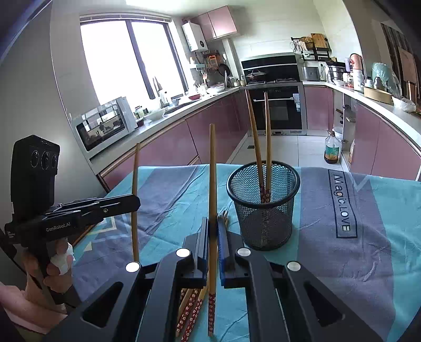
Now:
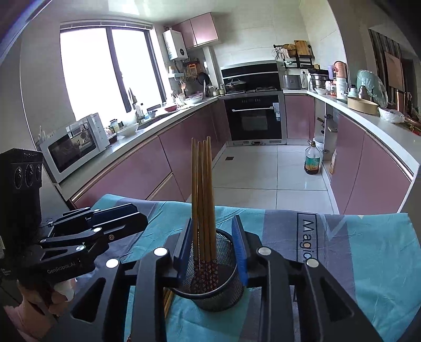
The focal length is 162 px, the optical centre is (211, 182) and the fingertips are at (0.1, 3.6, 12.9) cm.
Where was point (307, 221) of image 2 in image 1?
[337, 175]
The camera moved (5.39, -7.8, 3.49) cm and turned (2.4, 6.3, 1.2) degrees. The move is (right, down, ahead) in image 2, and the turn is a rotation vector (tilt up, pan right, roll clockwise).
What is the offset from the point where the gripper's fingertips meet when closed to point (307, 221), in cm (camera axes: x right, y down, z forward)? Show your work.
In image 1: (337, 175)
Lens distortion: too large to triangulate
Depth ≈ 25.5 cm
Right of the camera ≈ 17.7 cm
Down from the camera ≈ 7.2 cm
From the fingertips = (right, down, depth) − fingertips = (17.7, 7.2, 25.5) − (0.1, 3.6, 12.9) = (17.6, 3.6, 12.6) cm
Between the fingers? no
